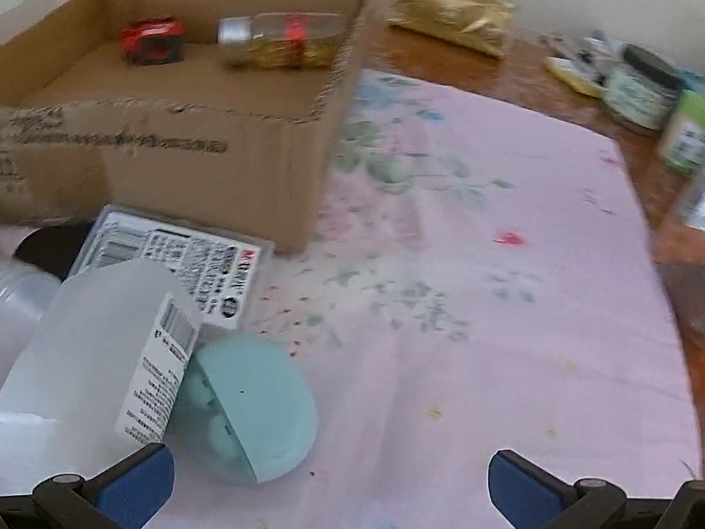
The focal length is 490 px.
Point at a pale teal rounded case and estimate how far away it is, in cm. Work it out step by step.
Location: (260, 405)
Edge pixels: (226, 476), (273, 342)
Size in pixels = sqrt((273 - 226)^2 + (476 - 342)^2) = 142 px
Physical size ≈ 5.3 cm
Depth = focal length * physical size / size in pixels = 490 * 5.3 / 142 = 18.3 cm
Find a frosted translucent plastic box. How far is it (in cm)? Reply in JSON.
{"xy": [85, 360], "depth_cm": 14.2}
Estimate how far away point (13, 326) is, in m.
0.155
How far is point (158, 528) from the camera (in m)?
0.159
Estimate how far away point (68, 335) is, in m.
0.150
